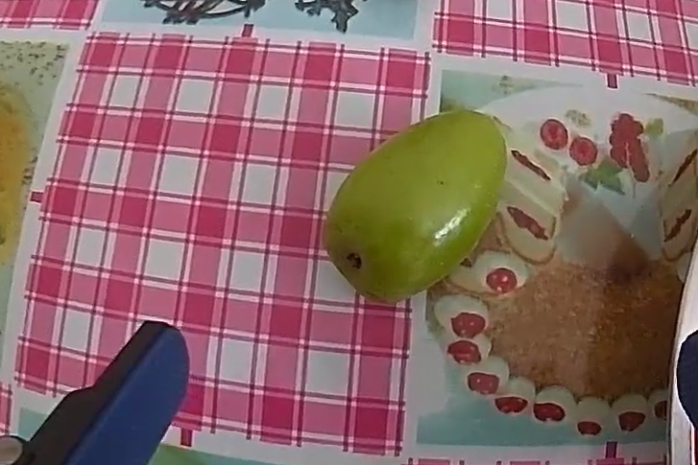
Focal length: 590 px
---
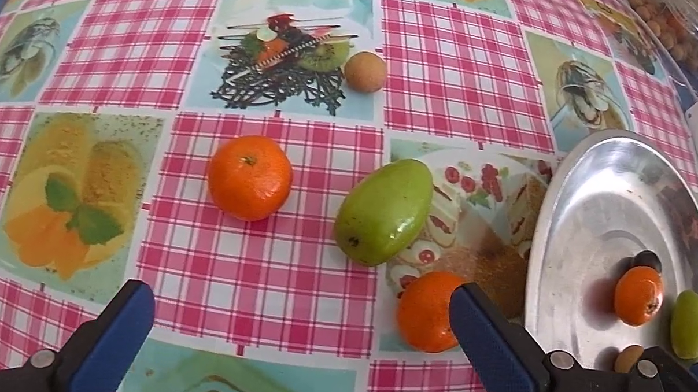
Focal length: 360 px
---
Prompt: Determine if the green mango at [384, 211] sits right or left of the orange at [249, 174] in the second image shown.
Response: right

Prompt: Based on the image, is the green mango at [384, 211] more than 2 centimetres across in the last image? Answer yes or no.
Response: yes

